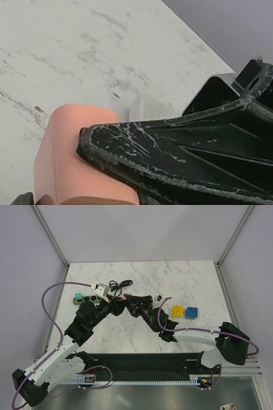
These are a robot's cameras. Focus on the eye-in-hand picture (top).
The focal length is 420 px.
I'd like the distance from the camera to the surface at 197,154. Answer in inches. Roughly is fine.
Maybe 6 in.
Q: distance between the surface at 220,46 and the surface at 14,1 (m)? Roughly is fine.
Roughly 0.42 m.
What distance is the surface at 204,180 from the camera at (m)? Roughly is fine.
About 0.13 m.
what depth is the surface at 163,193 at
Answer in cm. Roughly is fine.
The camera is 13 cm from the surface at 163,193.
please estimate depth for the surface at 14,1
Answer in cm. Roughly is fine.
That's 67 cm.
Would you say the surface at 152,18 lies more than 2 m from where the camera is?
Nope.
